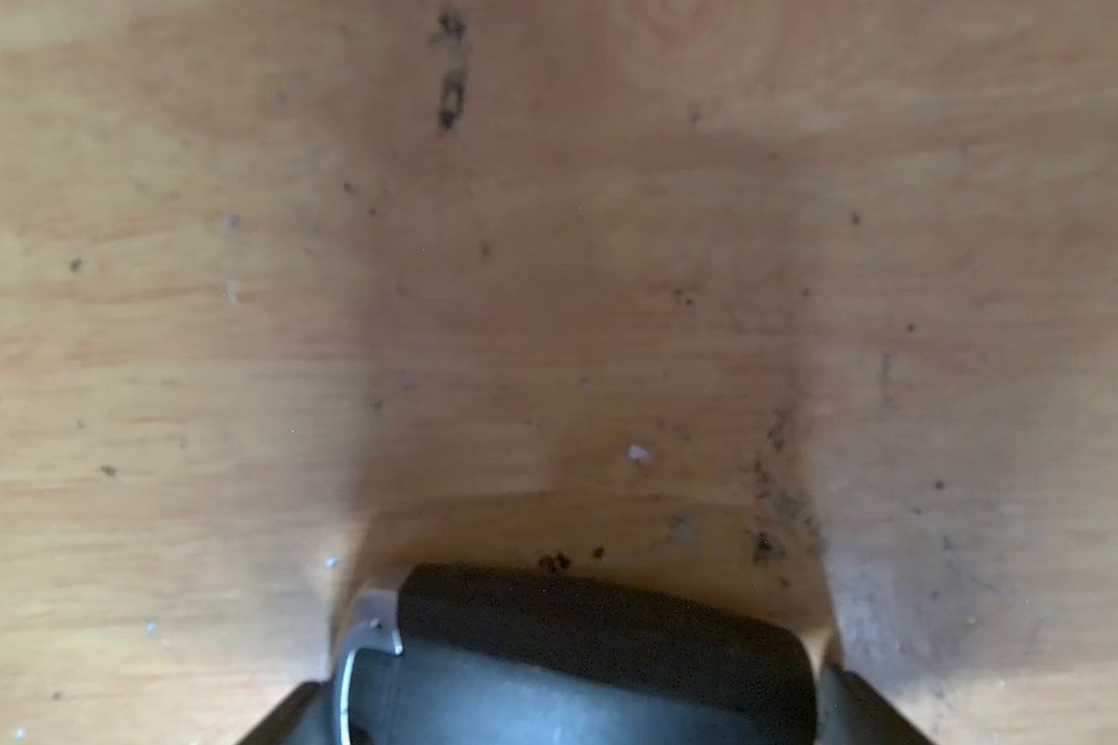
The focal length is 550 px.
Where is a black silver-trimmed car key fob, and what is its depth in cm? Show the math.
Location: (546, 707)
Endpoints: (333, 678), (815, 741)
Apparent span = √((815 - 333)² + (741 - 678)²) = 486 px
True span ≈ 7.2 cm
Depth = focal length × true span / apparent span = 550 × 7.2 / 486 = 8.1 cm
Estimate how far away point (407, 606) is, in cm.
8.1
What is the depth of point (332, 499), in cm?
9.0
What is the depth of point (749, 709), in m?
0.08
